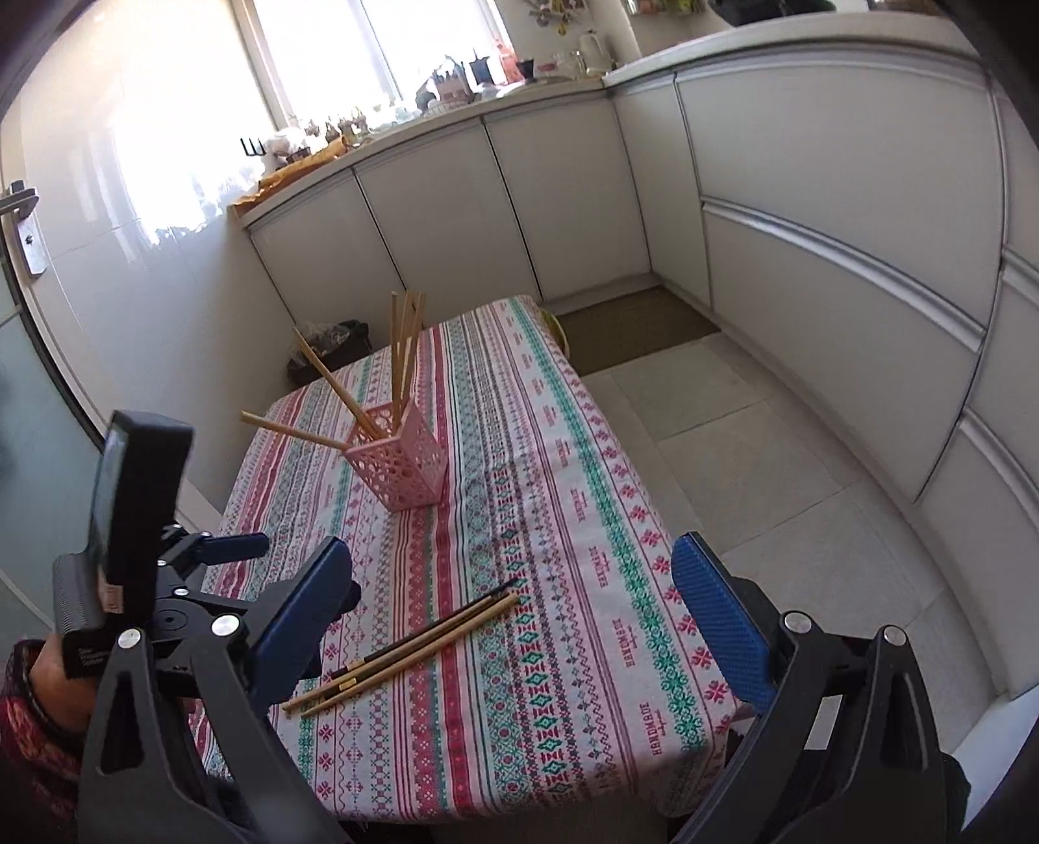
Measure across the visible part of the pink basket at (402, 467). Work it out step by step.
Real size ~ 8.9 cm
Opposite edges: (364, 482), (435, 438)
Size in the image = sqrt((435 - 364)**2 + (482 - 438)**2) = 84 px
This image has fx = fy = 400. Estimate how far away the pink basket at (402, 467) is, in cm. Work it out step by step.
Depth = focal length * real size / size in the image = 400 * 8.9 / 84 = 42.4 cm
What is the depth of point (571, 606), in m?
0.29
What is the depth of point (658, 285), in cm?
127.7
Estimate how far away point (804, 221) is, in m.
0.47
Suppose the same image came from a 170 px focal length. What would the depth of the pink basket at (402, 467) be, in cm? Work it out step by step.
Depth = focal length * real size / size in the image = 170 * 8.9 / 84 = 18.0 cm
